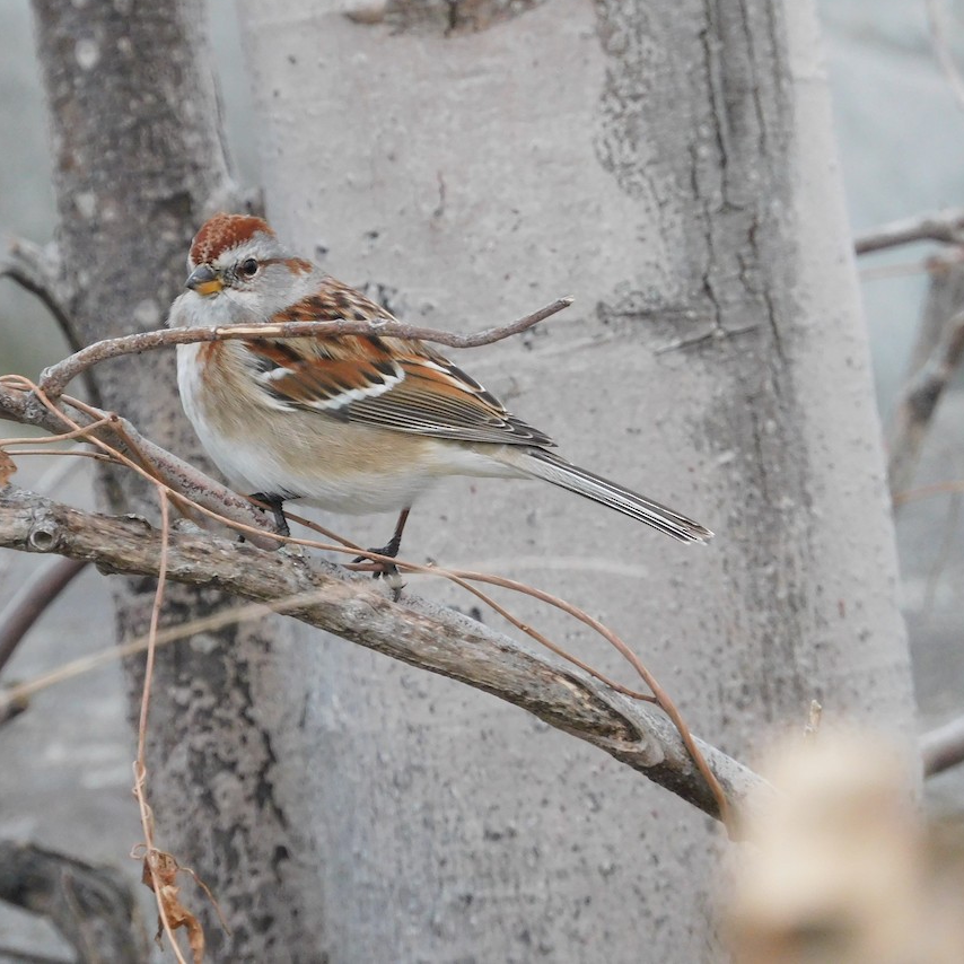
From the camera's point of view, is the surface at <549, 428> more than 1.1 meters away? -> No.
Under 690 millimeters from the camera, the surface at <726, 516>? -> Yes.
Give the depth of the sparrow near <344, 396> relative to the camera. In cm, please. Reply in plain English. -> In this image, the depth of the sparrow near <344, 396> is roughly 55.2 centimeters.
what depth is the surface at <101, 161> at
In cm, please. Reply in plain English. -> The camera is separated from the surface at <101, 161> by 63.2 centimeters.
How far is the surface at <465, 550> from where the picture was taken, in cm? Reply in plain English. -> The surface at <465, 550> has a depth from the camera of 53.1 centimeters.
